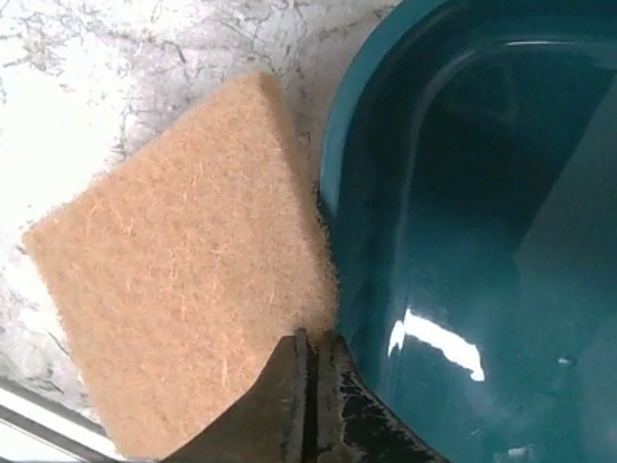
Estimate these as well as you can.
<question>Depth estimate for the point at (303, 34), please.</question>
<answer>20.6 centimeters</answer>
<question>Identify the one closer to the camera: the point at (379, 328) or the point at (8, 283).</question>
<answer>the point at (379, 328)</answer>
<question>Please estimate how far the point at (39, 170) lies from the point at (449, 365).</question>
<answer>17.3 centimeters</answer>
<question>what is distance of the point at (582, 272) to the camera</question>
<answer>20.1 centimeters</answer>
